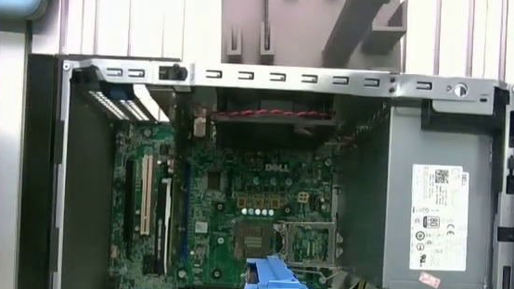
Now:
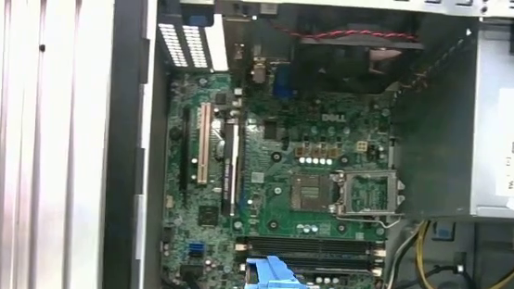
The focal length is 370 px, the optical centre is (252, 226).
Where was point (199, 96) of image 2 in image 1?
[143, 147]
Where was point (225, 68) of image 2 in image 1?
[168, 120]
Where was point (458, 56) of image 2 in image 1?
[379, 126]
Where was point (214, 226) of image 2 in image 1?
[159, 275]
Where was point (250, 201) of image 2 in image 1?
[193, 250]
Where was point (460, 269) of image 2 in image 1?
out of view
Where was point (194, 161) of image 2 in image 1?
[137, 212]
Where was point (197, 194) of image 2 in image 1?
[141, 244]
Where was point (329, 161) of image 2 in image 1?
[271, 212]
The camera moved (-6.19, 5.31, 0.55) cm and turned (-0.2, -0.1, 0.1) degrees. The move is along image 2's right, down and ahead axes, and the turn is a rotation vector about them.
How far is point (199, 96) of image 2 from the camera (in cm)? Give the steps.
In image 1: (143, 147)
Lens distortion: small
Corrected for the turn = (143, 147) rotated by (0.2, 0.1, -0.1) degrees = (143, 146)
Disparity in x = 143 - 199 = -56 px
Pixels from centre = 143 - 252 = -109 px
Depth = (focal length × move right - pixels from centre × move ahead) / disparity = (370 × (-6.19) - (-109) × 0.55) / (-56) = (-2290.3 - (-59.95)) / (-56) = -2230.35 / (-56) = 39.8 cm
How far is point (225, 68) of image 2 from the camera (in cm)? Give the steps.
In image 1: (168, 120)
Lens distortion: small
Corrected for the turn = (168, 120) rotated by (0.2, 0.1, -0.1) degrees = (168, 119)
Disparity in x = 168 - 225 = -57 px
Pixels from centre = 168 - 252 = -84 px
Depth = (focal length × move right - pixels from centre × move ahead) / disparity = (370 × (-6.19) - (-84) × 0.55) / (-57) = (-2290.3 - (-46.2)) / (-57) = -2244.1 / (-57) = 39.4 cm
